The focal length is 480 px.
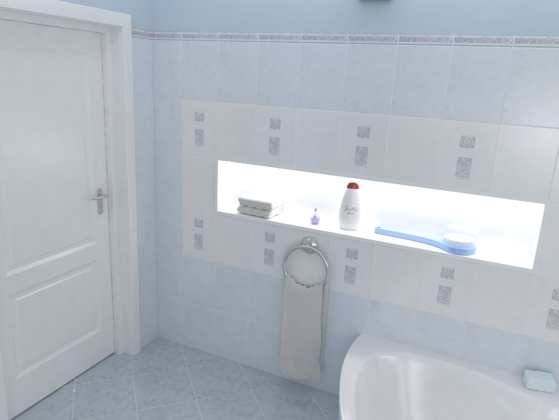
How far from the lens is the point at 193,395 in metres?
2.84

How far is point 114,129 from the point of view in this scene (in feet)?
9.36

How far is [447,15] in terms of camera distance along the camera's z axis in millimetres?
2213

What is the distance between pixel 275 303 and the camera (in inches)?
116

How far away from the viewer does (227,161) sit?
3013 mm

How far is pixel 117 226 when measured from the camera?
300 cm

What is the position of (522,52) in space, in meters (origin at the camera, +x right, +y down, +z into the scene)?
(1.06, -0.69, 2.12)

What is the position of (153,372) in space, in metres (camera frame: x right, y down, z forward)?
(-0.79, 1.02, 3.04)

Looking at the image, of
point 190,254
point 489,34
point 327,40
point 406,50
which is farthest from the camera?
point 190,254

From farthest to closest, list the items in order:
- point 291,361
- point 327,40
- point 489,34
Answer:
point 291,361, point 327,40, point 489,34

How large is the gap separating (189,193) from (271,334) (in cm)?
103

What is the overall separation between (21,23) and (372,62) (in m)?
1.68

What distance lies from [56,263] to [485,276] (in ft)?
7.43

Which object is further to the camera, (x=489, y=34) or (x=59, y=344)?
(x=59, y=344)

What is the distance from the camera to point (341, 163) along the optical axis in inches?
102

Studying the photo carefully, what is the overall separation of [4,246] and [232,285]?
4.25ft

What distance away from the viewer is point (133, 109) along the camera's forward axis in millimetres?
2848

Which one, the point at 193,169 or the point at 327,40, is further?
the point at 193,169

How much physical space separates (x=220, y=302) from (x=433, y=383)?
1.37 metres

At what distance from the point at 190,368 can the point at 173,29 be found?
2.09 metres

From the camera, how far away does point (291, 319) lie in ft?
9.34

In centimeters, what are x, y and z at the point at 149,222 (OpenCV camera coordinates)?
(-85, 8, 317)
